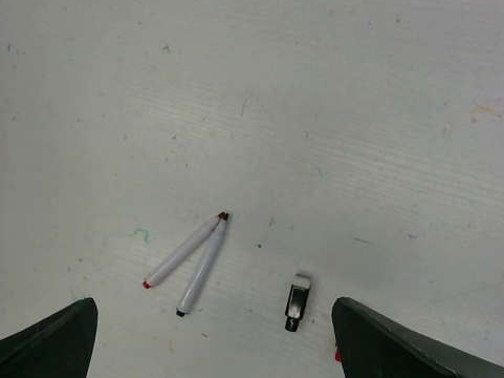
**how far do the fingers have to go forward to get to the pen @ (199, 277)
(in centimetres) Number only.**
10

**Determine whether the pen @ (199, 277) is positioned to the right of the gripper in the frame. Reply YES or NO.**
NO

